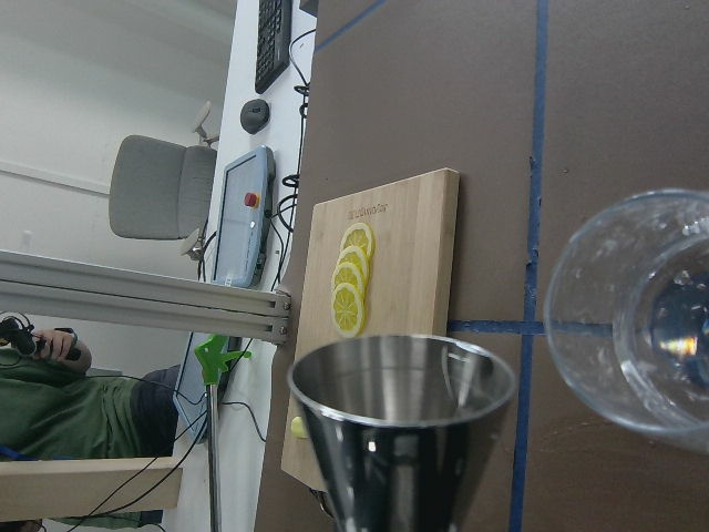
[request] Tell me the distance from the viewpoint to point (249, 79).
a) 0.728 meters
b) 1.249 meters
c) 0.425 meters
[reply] b
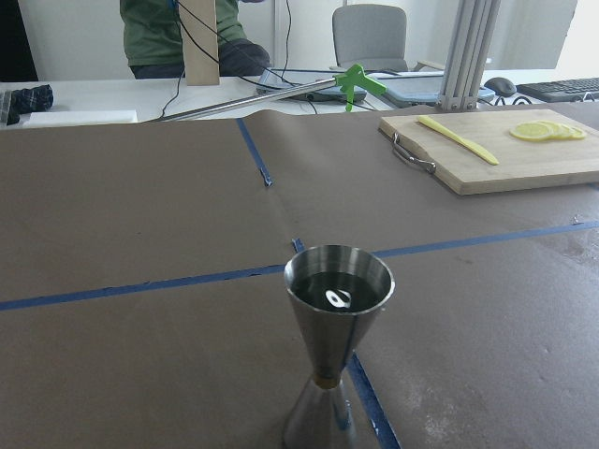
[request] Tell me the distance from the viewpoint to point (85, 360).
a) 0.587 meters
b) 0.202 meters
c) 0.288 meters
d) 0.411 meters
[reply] c
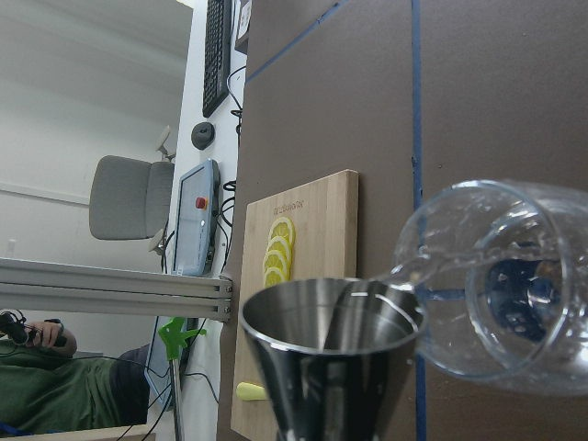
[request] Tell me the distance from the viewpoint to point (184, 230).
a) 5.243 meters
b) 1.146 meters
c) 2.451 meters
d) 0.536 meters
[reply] b
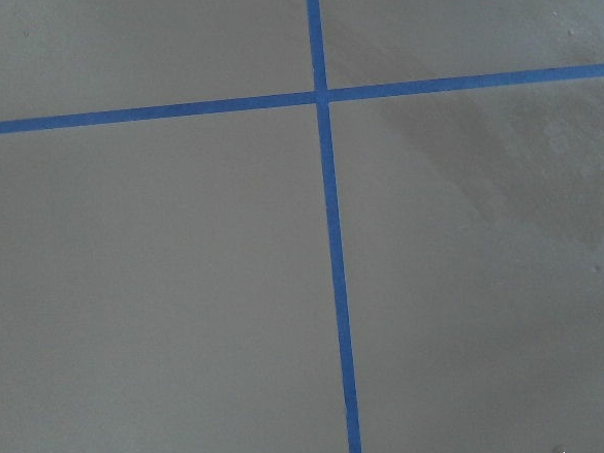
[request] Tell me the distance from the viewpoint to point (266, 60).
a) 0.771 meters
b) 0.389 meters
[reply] b
